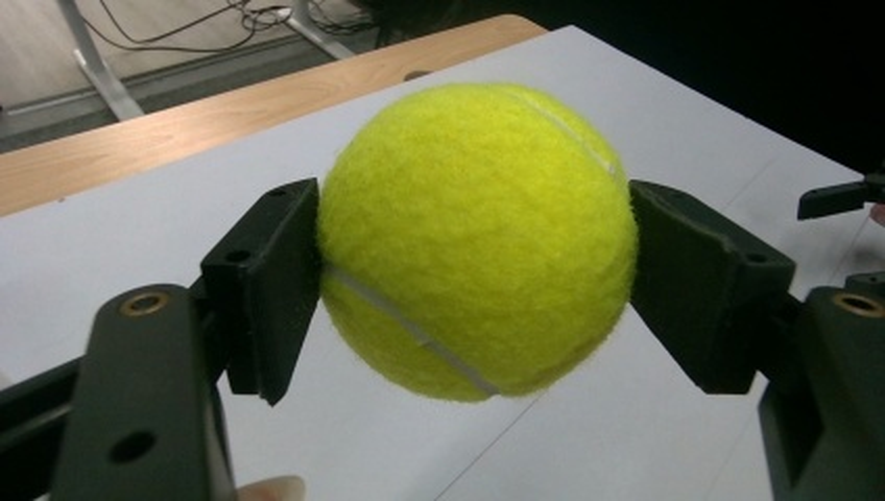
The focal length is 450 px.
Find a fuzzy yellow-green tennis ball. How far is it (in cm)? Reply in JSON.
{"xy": [476, 226], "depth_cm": 7.8}
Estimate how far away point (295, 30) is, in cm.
191.8
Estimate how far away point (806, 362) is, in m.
0.065
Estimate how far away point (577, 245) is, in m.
0.080
